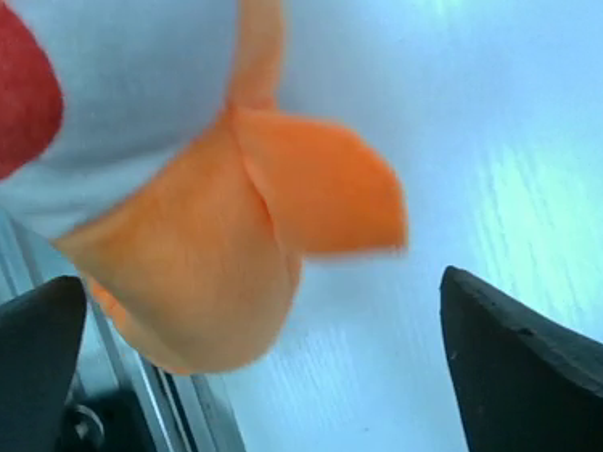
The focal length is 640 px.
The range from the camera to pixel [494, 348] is 0.111 meters.
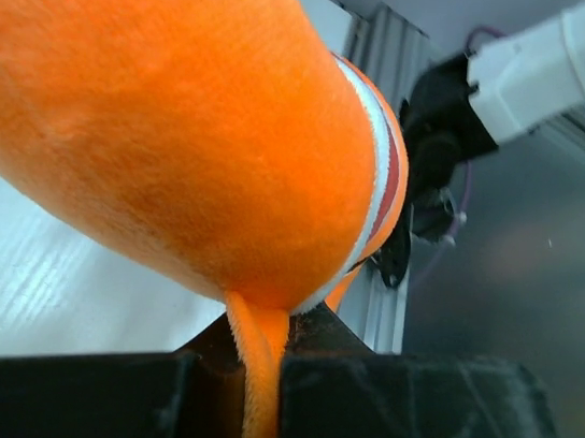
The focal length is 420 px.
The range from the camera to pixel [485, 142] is 0.327 meters.
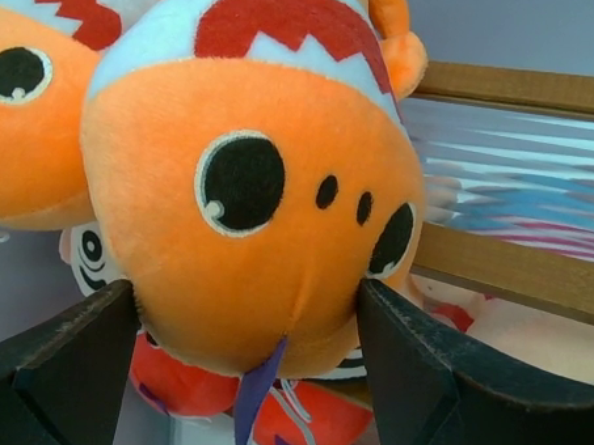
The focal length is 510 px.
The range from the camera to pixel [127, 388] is 0.469 meters.
